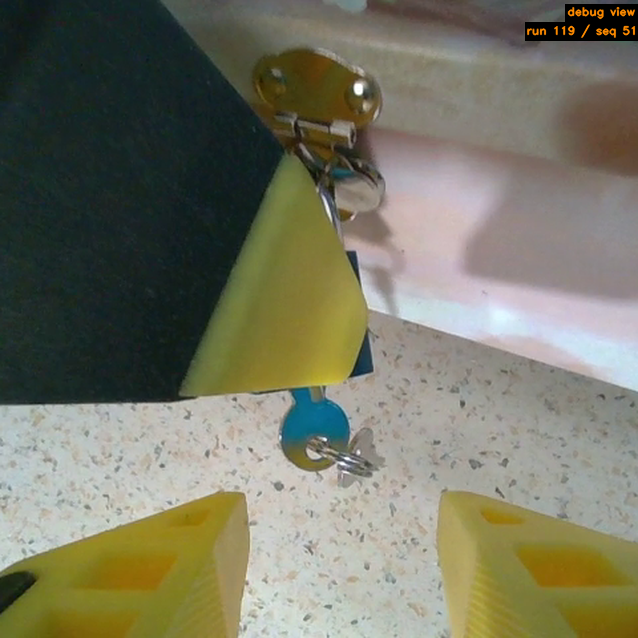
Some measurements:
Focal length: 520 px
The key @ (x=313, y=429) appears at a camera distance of 11 cm.
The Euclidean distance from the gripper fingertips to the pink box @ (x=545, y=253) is 7 cm.
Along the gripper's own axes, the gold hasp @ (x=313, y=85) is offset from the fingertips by 1 cm left, 7 cm up and 3 cm forward.
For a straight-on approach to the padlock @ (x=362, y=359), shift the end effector 0 cm right and 2 cm up.
